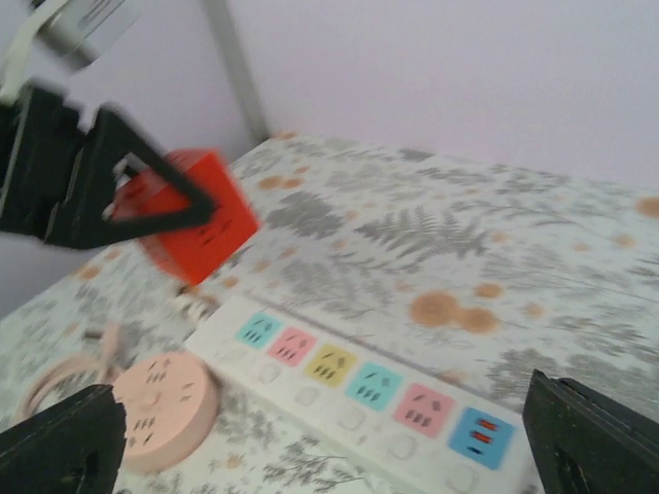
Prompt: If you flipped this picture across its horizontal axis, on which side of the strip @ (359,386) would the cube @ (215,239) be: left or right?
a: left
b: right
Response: a

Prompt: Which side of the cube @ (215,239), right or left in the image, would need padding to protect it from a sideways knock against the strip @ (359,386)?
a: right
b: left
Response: a

